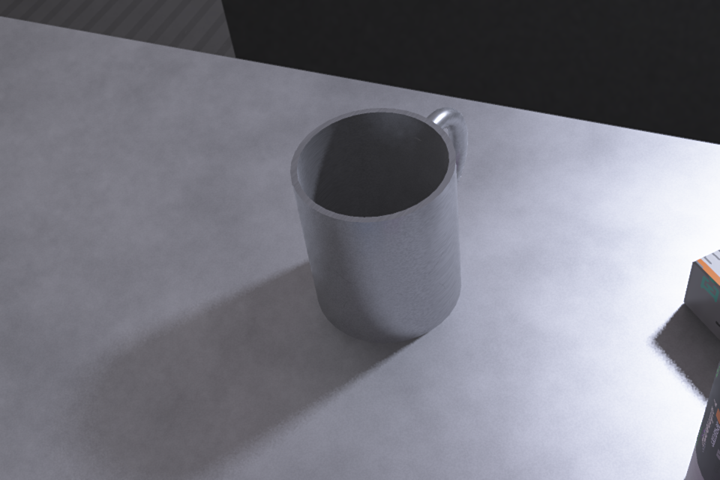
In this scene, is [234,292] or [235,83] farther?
[235,83]

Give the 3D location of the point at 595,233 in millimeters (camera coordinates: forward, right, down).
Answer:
(496, 123, -3)

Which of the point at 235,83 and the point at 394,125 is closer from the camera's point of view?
the point at 394,125

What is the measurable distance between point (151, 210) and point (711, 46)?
1.781 ft

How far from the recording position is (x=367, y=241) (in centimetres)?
40.9

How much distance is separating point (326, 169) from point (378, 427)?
0.13 metres

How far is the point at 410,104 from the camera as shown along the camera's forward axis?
0.58 m

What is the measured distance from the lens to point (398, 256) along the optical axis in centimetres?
41.7

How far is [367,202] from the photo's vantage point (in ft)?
1.61

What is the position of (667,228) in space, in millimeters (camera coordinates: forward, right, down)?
(493, 160, -6)

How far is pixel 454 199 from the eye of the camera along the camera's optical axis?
42.5 cm

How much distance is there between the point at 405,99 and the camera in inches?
23.06

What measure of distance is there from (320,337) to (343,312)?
0.02 m

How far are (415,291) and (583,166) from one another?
0.15 m

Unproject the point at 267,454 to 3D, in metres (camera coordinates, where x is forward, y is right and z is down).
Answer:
(0.428, -0.042, 0.097)

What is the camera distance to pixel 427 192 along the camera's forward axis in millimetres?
473

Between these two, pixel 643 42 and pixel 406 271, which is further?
pixel 643 42

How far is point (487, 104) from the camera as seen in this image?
57.4 centimetres

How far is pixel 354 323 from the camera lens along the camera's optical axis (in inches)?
17.99

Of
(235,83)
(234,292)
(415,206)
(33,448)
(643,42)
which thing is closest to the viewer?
(415,206)

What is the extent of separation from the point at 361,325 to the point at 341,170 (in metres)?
0.08

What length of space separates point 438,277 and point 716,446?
149mm

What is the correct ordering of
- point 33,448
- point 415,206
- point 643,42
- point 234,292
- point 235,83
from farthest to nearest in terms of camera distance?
point 643,42 > point 235,83 > point 234,292 > point 33,448 > point 415,206
